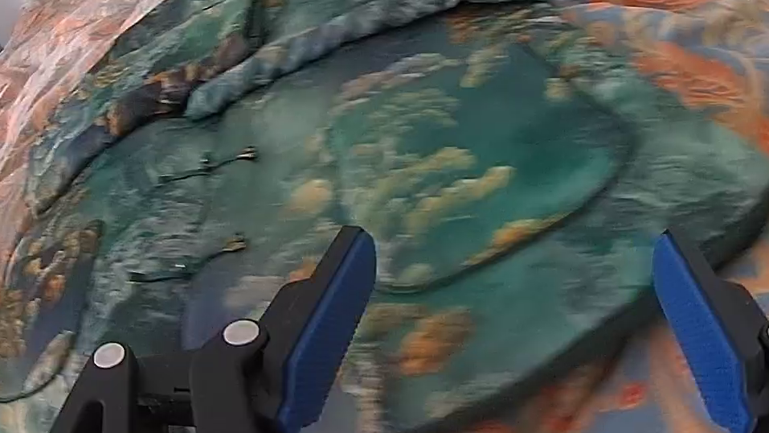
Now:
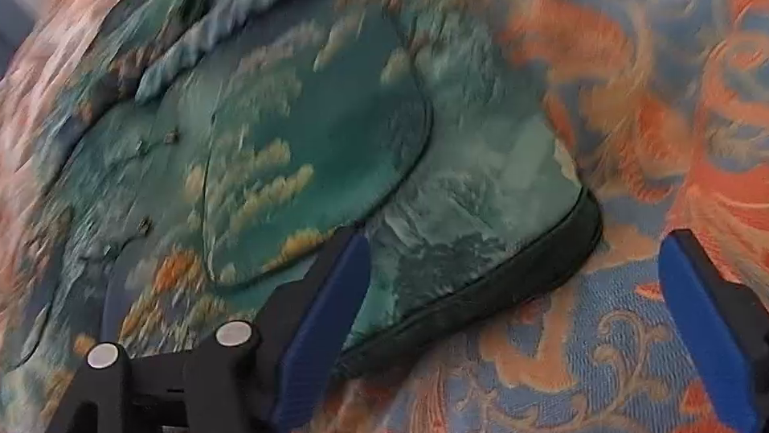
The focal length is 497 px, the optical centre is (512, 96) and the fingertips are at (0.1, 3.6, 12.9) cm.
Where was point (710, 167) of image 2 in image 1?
out of view
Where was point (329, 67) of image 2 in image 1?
[483, 86]
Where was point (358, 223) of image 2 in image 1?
[581, 208]
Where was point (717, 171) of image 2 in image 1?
out of view
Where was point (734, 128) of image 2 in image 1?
out of view
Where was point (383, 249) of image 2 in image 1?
[638, 216]
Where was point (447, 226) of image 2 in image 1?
[694, 190]
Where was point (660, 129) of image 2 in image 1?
out of view
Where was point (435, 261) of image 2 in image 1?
[702, 213]
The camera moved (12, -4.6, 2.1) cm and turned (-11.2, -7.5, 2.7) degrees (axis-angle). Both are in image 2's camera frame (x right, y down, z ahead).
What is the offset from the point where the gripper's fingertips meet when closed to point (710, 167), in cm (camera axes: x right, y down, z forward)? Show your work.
In image 1: out of view, so can't triangulate
Depth by eye ~ 16.9 cm
Right of the camera ~ 7.2 cm
Down from the camera ~ 2.6 cm
Offset = (right, down, depth) - fingertips = (7.2, 2.6, 16.9) - (0.1, 3.6, 12.9) = (7.1, -1.0, 4.0) cm
Would closing now pinch that exact spot? no
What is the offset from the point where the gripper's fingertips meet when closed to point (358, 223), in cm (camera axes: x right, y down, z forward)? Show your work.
In image 1: (581, 208)
Lens distortion: small
Without the rotation = (581, 208) rotated by (11.2, 7.5, -2.7) degrees = (650, 106)
Shift in x = 650 - 358 = 292 px
Pixels from centre = 650 - 512 = 138 px
Depth = (focal length * move right - pixels from centre * move ahead) / shift = (497 * 12 - 138 * 2.1) / 292 = (5964 - 289.8) / 292 = 5674.2 / 292 = 19.4 cm
Right of the camera ~ -6.4 cm
Down from the camera ~ 5.2 cm
Offset = (right, down, depth) - fingertips = (-6.4, 5.2, 19.4) - (0.1, 3.6, 12.9) = (-6.5, 1.6, 6.5) cm
Would closing now pinch that exact spot? no
